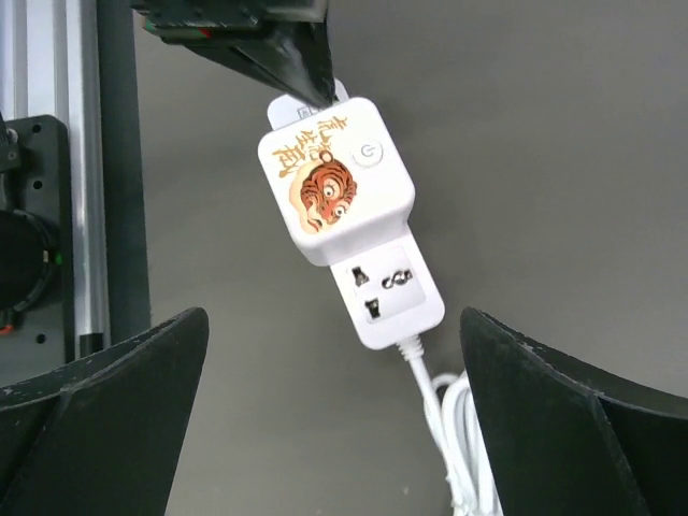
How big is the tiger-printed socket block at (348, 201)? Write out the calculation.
Actual size ≈ 6.9 cm
Opposite edges: (311, 116), (368, 248)
Size in pixels = √((368 - 311)² + (248 - 116)²) = 144 px
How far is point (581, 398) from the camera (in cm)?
7.8
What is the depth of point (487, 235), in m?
0.260
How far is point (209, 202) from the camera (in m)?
0.276
